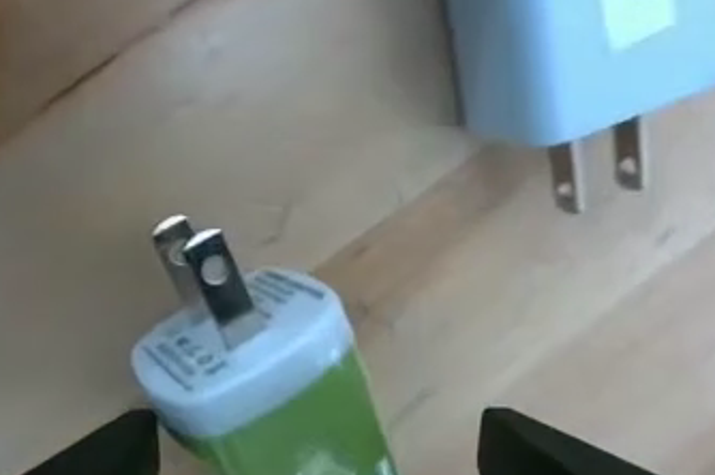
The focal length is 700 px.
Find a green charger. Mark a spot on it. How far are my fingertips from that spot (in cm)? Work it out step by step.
Where the fingertips would meet: at (325, 433), depth ≈ 11.0 cm
Green charger: at (272, 418), depth ≈ 8.6 cm
Forward = object depth - fingertip depth = 8.6 - 11.0 = -2.4 cm
Right of the fingertips ≈ -0.9 cm
Down from the fingertips ≈ -0.6 cm
Distance = √(forward² + right² + down²) = √((-2.4)² + (-0.9)² + (-0.6)²) = 2.6 cm
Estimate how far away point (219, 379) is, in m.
0.084
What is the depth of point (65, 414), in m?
0.113
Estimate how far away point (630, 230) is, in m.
0.132
